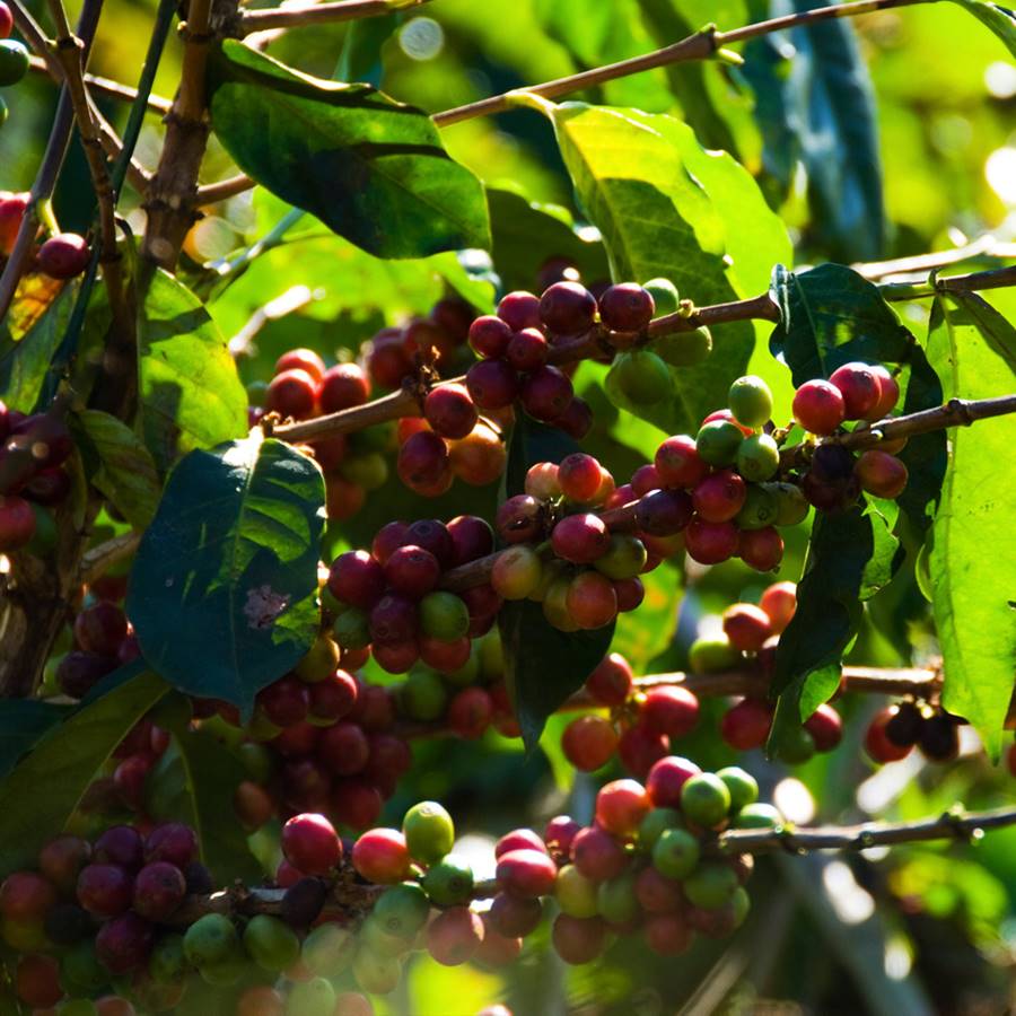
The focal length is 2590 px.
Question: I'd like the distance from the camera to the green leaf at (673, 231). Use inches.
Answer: 26

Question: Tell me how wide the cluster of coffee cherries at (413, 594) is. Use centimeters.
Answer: 4

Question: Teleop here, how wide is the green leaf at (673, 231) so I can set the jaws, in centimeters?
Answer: 4

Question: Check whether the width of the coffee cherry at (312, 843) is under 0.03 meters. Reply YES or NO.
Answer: YES

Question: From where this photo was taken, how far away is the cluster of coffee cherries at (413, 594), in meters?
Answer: 0.60

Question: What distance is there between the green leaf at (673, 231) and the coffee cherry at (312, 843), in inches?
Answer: 7

